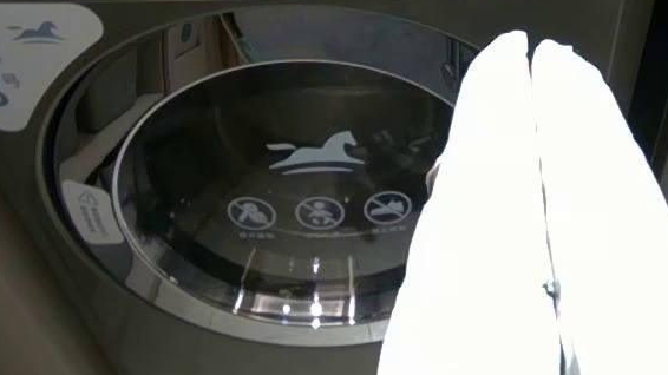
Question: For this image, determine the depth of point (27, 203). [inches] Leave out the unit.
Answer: 35.2

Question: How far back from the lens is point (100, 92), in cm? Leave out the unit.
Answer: 74.6

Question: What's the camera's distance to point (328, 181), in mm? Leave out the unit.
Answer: 845

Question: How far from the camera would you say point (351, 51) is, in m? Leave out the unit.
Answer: 0.701

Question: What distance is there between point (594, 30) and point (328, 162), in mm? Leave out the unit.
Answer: 305

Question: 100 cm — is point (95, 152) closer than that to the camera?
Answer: yes

